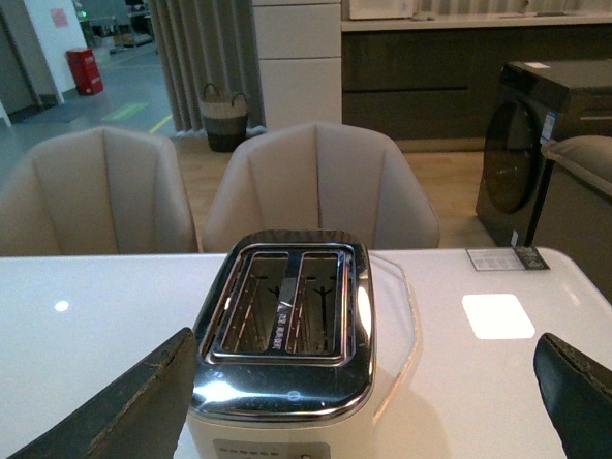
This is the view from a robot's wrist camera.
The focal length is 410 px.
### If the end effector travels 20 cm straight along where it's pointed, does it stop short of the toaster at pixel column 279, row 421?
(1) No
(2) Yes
(1) No

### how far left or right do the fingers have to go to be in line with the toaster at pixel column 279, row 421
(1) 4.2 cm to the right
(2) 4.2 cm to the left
(2) 4.2 cm to the left

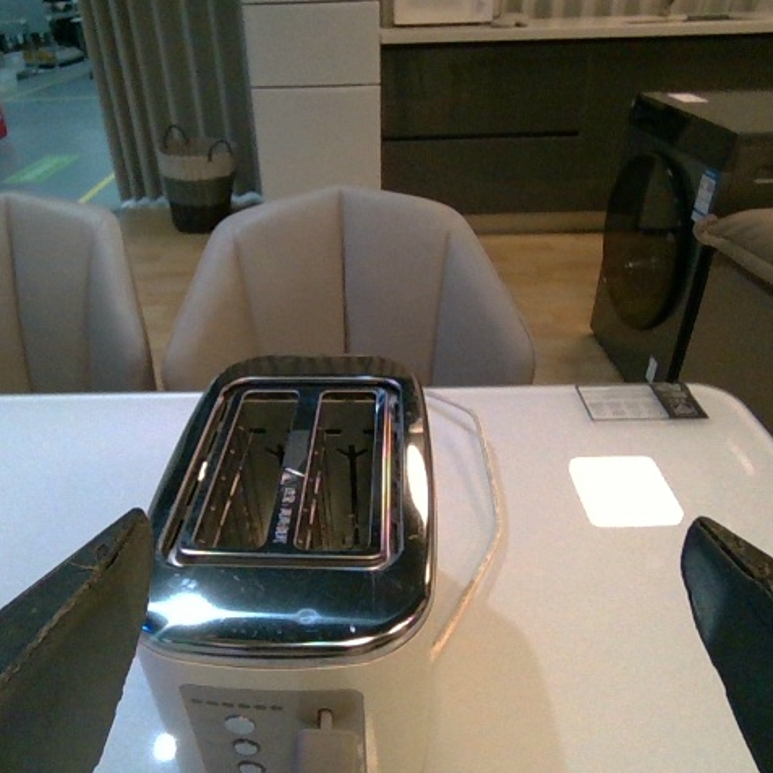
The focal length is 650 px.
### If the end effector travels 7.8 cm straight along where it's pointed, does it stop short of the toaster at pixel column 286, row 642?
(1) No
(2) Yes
(2) Yes

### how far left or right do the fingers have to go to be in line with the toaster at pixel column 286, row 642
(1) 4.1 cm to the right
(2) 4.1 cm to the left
(2) 4.1 cm to the left

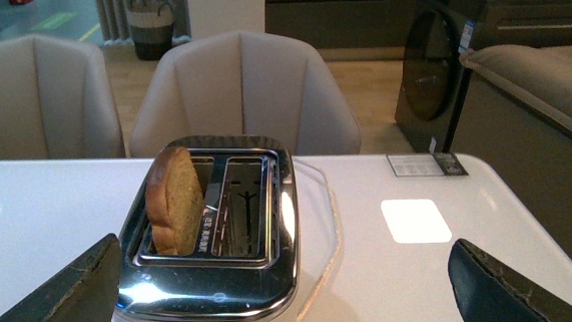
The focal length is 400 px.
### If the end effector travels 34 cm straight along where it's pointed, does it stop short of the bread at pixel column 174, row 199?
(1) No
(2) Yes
(1) No

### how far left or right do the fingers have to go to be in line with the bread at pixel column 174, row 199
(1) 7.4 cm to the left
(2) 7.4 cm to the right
(1) 7.4 cm to the left

